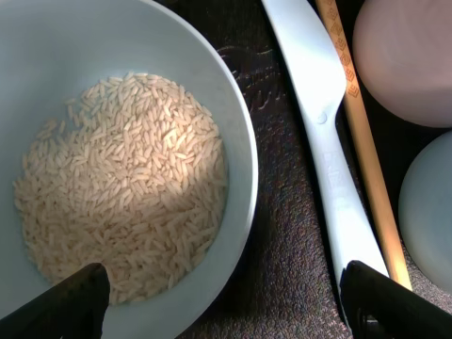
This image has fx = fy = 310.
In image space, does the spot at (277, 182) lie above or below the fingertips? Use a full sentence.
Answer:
The spot at (277, 182) appears above the fingertips in the frame.
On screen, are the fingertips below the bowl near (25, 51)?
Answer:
Yes.
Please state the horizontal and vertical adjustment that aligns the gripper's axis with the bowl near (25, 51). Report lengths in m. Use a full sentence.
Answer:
In the plane perpendicular to the gripper's axis, the tool must move to align with the bowl by 0.075 metres left and 0.062 metres up.
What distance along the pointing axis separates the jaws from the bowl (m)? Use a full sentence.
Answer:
The approach depth from the fingertips to the bowl is about 0.052 metres.
